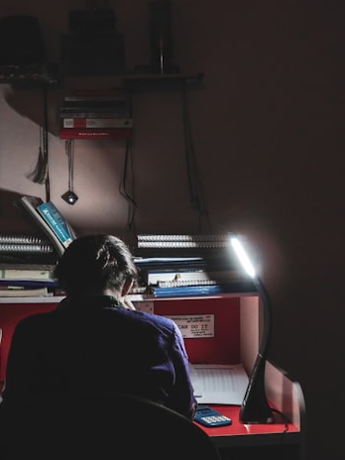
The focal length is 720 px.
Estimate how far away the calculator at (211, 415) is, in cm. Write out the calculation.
Endpoints: (196, 408), (231, 424)
Real span ~ 10.8 cm
Apparent span = sqrt((231 - 196)**2 + (424 - 408)**2) = 38 px
Distance = focal length * real span / apparent span = 720 * 10.8 / 38 = 204.6 cm
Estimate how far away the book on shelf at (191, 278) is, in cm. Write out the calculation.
Endpoints: (147, 279), (242, 276)
Real span ~ 29.7 cm
Apparent span = sqrt((242 - 147)**2 + (279 - 276)**2) = 95 px
Distance = focal length * real span / apparent span = 720 * 29.7 / 95 = 225.1 cm
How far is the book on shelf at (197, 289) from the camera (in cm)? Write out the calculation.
Endpoints: (152, 289), (254, 289)
Real span ~ 31.7 cm
Apparent span = 254 - 152 = 102 px
Distance = focal length * real span / apparent span = 720 * 31.7 / 102 = 223.8 cm
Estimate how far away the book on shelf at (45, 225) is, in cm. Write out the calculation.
Endpoints: (21, 195), (65, 250)
Real span ~ 22.4 cm
Apparent span = sqrt((65 - 21)**2 + (250 - 195)**2) = 70 px
Distance = focal length * real span / apparent span = 720 * 22.4 / 70 = 230.4 cm
